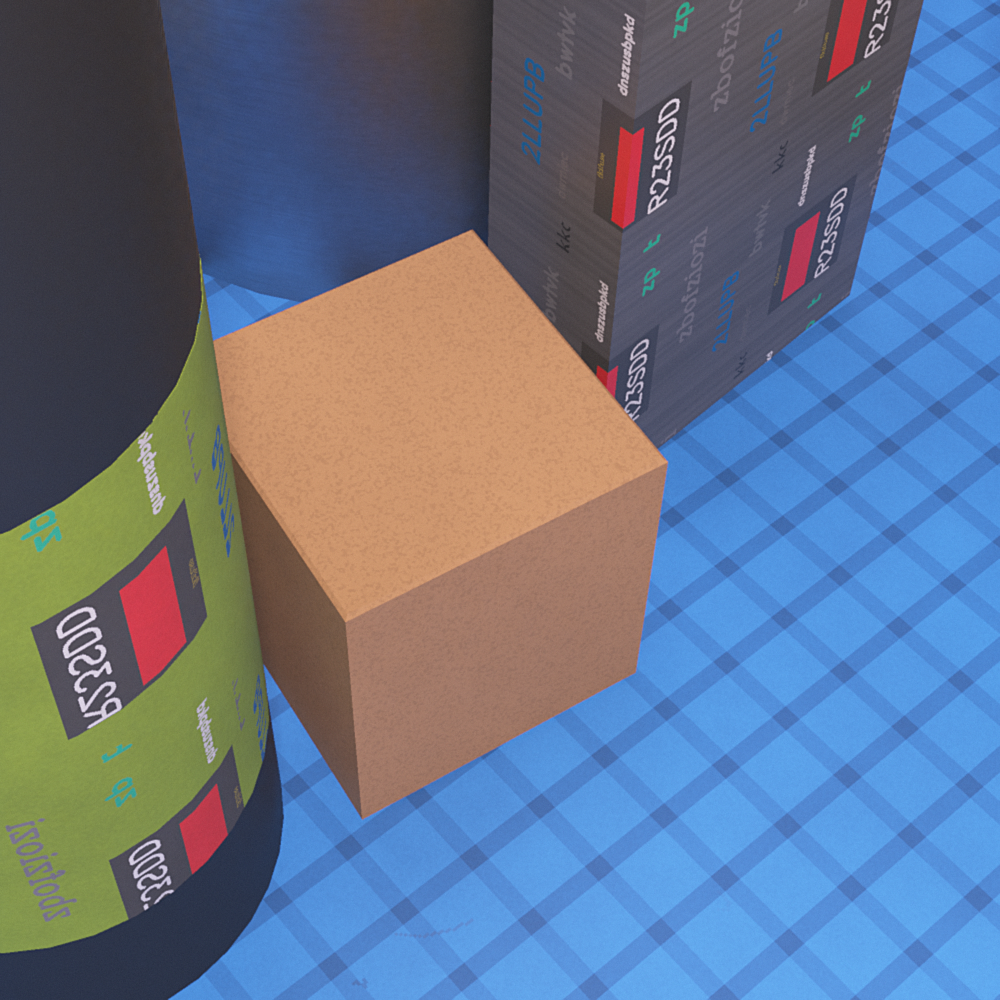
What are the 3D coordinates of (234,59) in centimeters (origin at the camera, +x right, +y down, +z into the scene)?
(-5.7, -9.5, 40.2)

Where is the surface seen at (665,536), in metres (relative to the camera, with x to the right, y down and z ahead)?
(0.038, 0.008, 0.424)

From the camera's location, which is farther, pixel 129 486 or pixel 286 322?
pixel 286 322

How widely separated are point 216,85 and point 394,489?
4.91 inches

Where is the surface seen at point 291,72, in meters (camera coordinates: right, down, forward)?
(-0.045, -0.092, 0.401)

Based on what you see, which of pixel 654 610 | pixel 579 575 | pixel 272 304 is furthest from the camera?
pixel 272 304

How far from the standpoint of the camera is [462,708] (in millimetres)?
368

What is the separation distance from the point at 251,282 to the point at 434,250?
0.342 ft

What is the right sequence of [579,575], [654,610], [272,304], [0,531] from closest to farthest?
[0,531], [579,575], [654,610], [272,304]

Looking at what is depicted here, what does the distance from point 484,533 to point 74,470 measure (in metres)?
0.110

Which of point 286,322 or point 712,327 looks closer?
point 286,322

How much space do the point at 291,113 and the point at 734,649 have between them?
15.3 centimetres

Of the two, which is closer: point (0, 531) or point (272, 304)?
point (0, 531)

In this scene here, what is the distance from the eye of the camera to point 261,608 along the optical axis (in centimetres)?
37.7

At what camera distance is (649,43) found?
324 mm

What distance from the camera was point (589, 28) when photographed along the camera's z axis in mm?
330

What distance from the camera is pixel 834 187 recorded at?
0.420 metres

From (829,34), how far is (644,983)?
7.50 inches

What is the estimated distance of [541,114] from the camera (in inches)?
14.03

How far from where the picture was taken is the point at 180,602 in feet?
0.898

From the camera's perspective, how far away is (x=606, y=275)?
1.220 feet

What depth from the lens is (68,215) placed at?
20.5 cm

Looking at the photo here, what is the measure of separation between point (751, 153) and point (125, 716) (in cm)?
17.9
